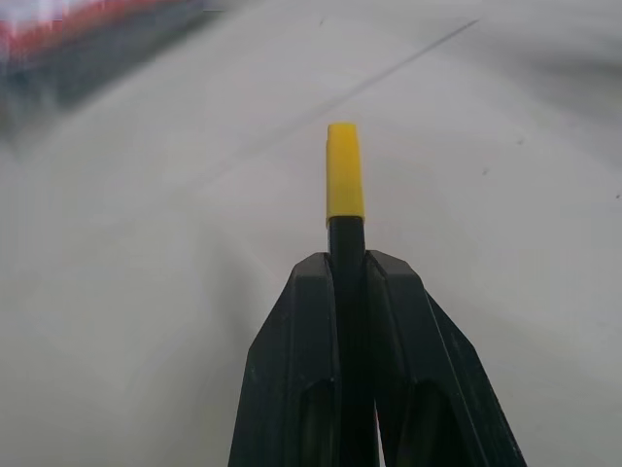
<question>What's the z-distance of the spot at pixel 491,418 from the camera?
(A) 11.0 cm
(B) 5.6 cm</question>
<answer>(B)</answer>
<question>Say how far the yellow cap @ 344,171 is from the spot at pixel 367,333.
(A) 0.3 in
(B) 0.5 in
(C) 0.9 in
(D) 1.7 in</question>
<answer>(D)</answer>
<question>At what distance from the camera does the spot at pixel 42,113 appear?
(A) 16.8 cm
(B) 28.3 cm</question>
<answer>(B)</answer>
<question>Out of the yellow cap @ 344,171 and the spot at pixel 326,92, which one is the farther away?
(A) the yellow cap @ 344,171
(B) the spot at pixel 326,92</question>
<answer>(B)</answer>
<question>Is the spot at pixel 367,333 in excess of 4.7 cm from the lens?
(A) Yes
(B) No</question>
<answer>(A)</answer>
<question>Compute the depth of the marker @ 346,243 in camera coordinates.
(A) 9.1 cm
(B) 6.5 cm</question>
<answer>(A)</answer>
